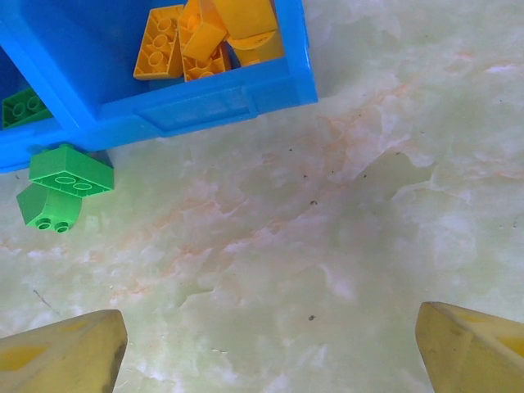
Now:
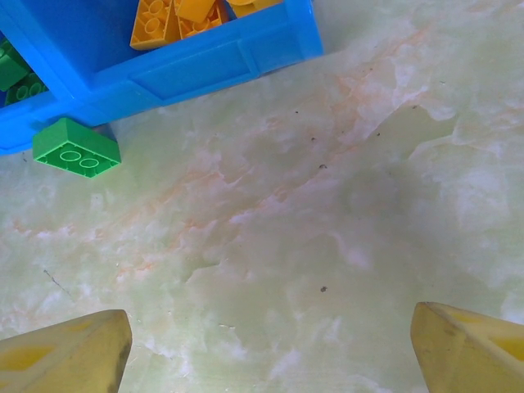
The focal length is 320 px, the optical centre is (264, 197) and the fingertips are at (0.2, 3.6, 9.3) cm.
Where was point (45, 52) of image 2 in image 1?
[53, 81]
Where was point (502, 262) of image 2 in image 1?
[470, 298]
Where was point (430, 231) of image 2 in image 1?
[408, 267]
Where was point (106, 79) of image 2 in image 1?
[112, 111]
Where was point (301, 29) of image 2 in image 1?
[300, 80]
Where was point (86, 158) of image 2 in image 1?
[80, 183]
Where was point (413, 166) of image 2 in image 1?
[395, 207]
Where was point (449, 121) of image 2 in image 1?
[428, 168]
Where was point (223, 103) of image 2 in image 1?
[221, 137]
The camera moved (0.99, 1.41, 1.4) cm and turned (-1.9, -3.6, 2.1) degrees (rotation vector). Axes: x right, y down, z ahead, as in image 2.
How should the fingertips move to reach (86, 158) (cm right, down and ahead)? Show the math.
In image 1: (80, 183)
Lens distortion: small
Corrected for the turn = (80, 183) rotated by (1.9, 3.6, -2.1) degrees = (105, 179)
Shift in y = 179 - 158 = 21 px
Pixels from centre = 179 - 197 = -18 px
Depth = (focal length · move down - pixels from centre · move ahead) / shift = (320 · 1.41 - (-18) · 1.4) / 21 = (451.2 - (-25.2)) / 21 = 476.4 / 21 = 22.7 cm
Right of the camera = (x - centre x) · depth / focal length = (86 - 264) · 22.7 / 320 = -12.6 cm
Down from the camera = (y - centre y) · depth / focal length = (158 - 197) · 22.7 / 320 = -2.8 cm
From the fingertips = (right, down, depth) - fingertips = (-12.6, -2.8, 22.7) - (0.2, 3.6, 9.3) = (-12.8, -6.4, 13.4) cm
Between the fingers? no
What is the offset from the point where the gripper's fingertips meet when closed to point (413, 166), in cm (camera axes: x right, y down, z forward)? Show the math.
In image 1: (395, 207)
Lens distortion: small
Corrected for the turn = (395, 207) rotated by (1.9, 3.6, -2.1) degrees = (419, 191)
Shift in y = 191 - 166 = 25 px
Pixels from centre = 191 - 197 = -6 px
Depth = (focal length · move down - pixels from centre · move ahead) / shift = (320 · 1.41 - (-6) · 1.4) / 25 = (451.2 - (-8.4)) / 25 = 459.6 / 25 = 18.4 cm
Right of the camera = (x - centre x) · depth / focal length = (413 - 264) · 18.4 / 320 = 8.6 cm
Down from the camera = (y - centre y) · depth / focal length = (166 - 197) · 18.4 / 320 = -1.8 cm
From the fingertips = (right, down, depth) - fingertips = (8.6, -1.8, 18.4) - (0.2, 3.6, 9.3) = (8.4, -5.4, 9.1) cm
Between the fingers? no
